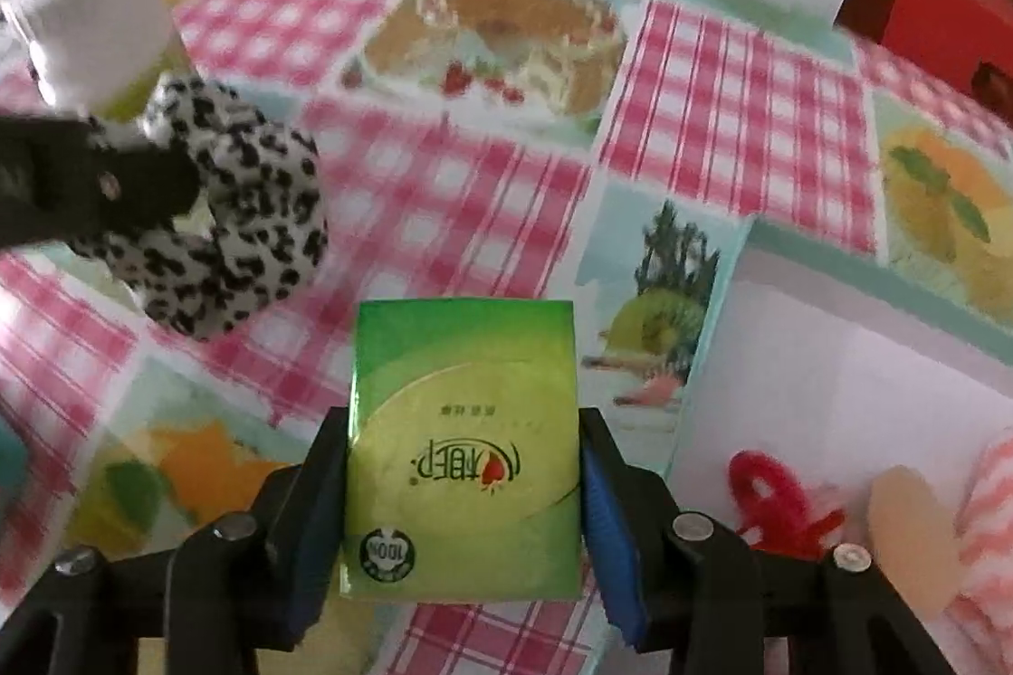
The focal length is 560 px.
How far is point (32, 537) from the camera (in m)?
0.14
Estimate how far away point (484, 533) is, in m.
0.10
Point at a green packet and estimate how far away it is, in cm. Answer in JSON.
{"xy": [463, 472], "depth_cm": 10.0}
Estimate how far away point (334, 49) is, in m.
0.24
